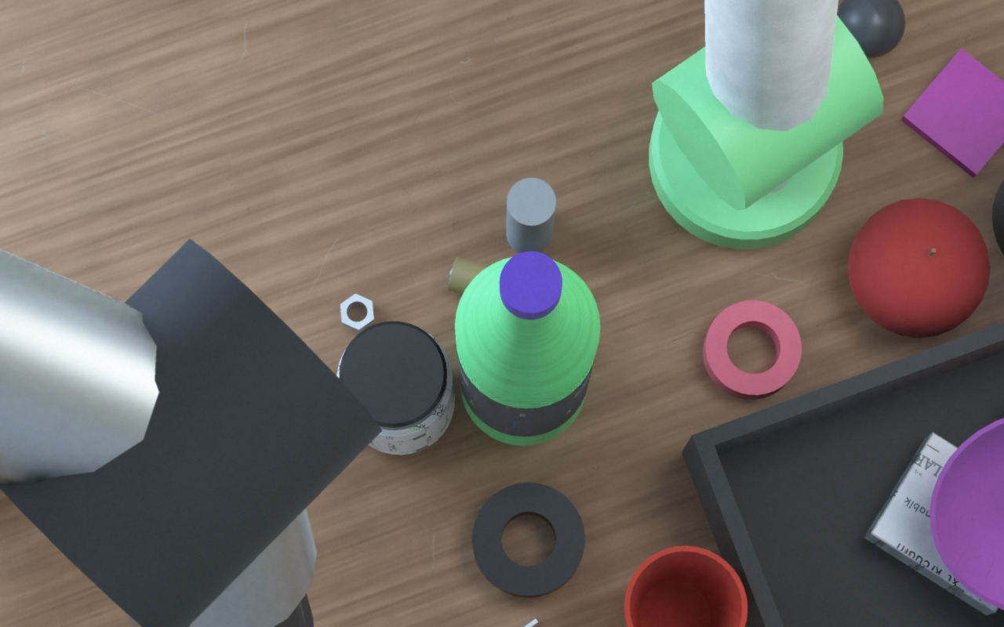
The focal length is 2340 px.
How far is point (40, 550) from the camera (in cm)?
138.6
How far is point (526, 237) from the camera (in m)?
1.37
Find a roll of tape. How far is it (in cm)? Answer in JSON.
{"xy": [543, 509], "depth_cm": 137.2}
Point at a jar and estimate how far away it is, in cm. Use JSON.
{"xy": [400, 385], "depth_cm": 129.9}
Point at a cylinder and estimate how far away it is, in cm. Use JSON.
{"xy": [530, 215], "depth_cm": 134.2}
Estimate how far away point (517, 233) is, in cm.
137.3
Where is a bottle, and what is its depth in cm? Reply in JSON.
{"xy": [525, 348], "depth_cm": 117.7}
